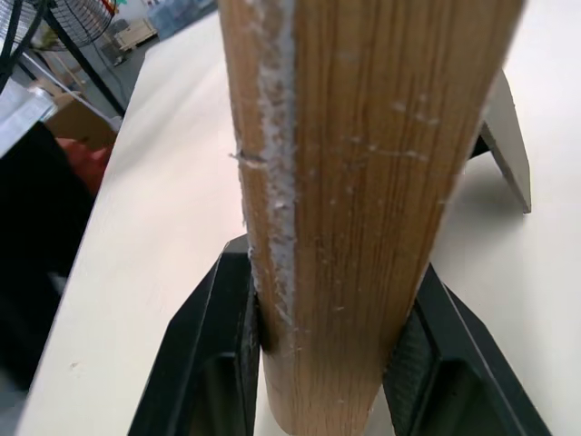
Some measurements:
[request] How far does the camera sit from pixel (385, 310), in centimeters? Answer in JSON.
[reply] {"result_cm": 6.0}
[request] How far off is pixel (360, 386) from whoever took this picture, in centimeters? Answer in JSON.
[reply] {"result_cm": 7.6}
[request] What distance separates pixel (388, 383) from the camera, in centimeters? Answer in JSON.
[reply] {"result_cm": 7.7}
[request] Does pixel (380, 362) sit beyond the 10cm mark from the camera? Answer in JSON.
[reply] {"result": false}
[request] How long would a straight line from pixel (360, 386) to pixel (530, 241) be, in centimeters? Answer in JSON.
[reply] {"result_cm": 9.0}
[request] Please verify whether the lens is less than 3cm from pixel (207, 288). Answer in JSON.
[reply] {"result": false}
